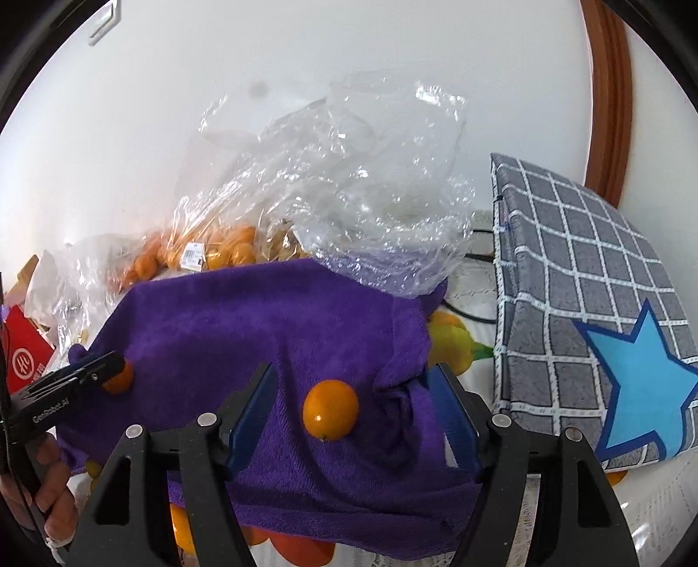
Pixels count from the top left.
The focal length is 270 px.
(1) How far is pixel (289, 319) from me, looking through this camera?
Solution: Roughly 0.228 m
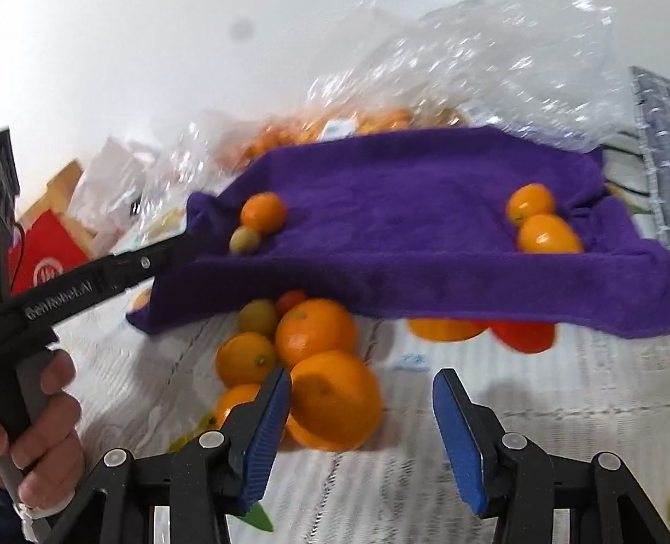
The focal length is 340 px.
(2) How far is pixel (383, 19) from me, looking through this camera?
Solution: Roughly 0.368 m
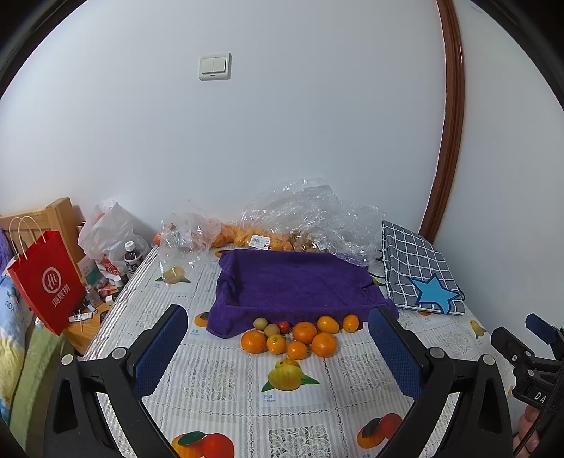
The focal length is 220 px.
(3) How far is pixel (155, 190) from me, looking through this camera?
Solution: Roughly 0.625 m
